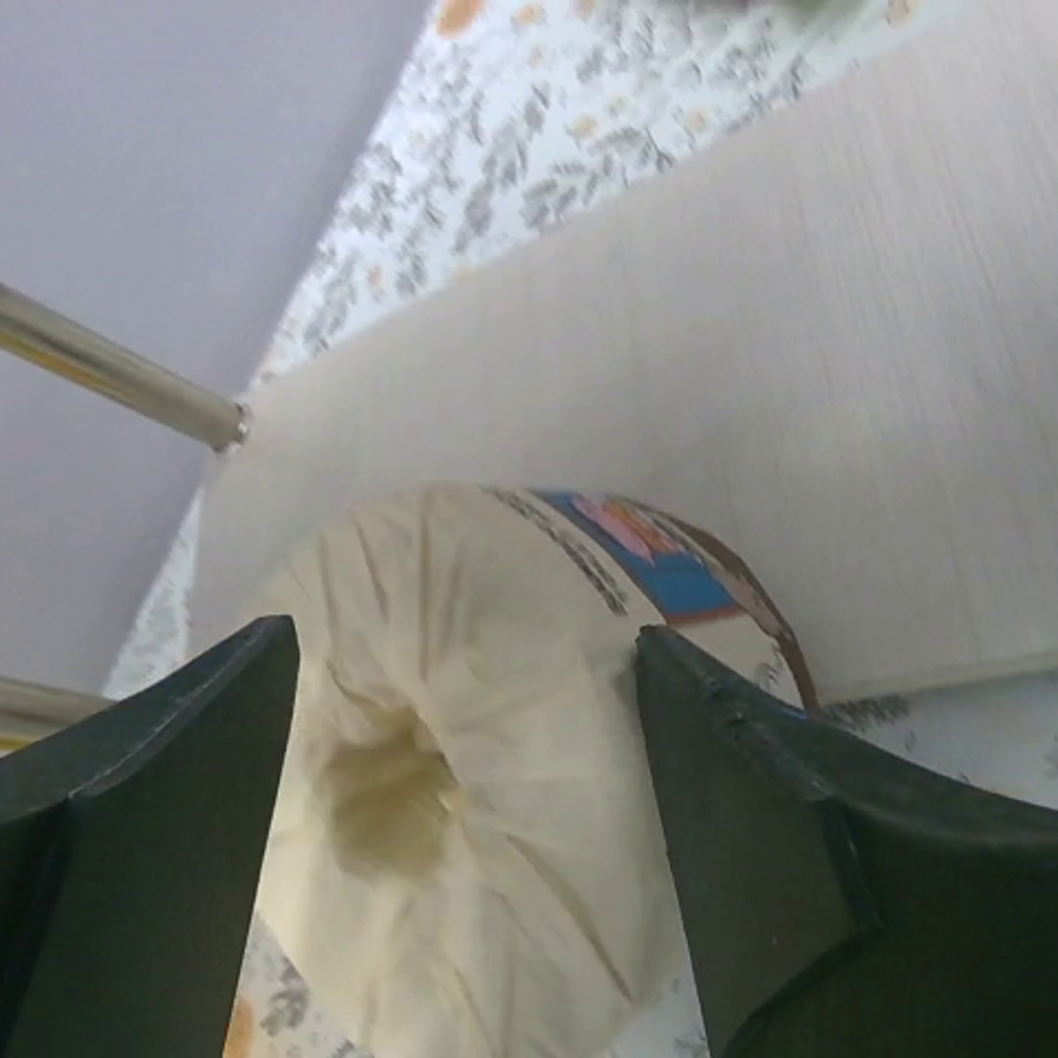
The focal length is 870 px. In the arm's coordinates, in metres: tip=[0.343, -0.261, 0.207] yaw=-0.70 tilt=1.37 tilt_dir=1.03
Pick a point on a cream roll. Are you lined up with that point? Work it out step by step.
Cream roll: pixel (470, 796)
Where the gripper would land if lowered vertically: (483, 649)
Error right in the image ~ -0.004 m
Error up in the image ~ -0.024 m
Image right, in the arm's axes = (cos(yaw), sin(yaw)) = (cos(-0.70), sin(-0.70)) = (0.765, -0.644)
Image up, in the arm's axes = (-sin(yaw), cos(yaw)) = (0.644, 0.765)
Move = error right * image right + error up * image up = -0.004 * (0.765, -0.644) + (-0.024) * (0.644, 0.765) = (-0.019, -0.016) m
Target = tip + move = (0.343, -0.261) + (-0.019, -0.016) = (0.324, -0.277) m
Length of the move = sqrt((-0.019)**2 + (-0.016)**2) = 0.025 m
Lined up (within 0.02 m)? 0.025 >= 0.02, so no
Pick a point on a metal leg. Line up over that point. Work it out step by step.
Metal leg: pixel (7, 320)
Where the gripper would land if lowered vertically: (483, 649)
Error right in the image ~ -0.222 m
Error up in the image ~ 0.172 m
Image right, in the arm's axes = (cos(yaw), sin(yaw)) = (cos(-0.70), sin(-0.70)) = (0.765, -0.644)
Image up, in the arm's axes = (-sin(yaw), cos(yaw)) = (0.644, 0.765)
Move = error right * image right + error up * image up = -0.222 * (0.765, -0.644) + 0.172 * (0.644, 0.765) = (-0.059, 0.275) m
Target = tip + move = (0.343, -0.261) + (-0.059, 0.275) = (0.284, 0.014) m
Length of the move = sqrt((-0.059)**2 + 0.275**2) = 0.281 m
Lined up already (within 0.02 m)? 0.281 >= 0.02, so no
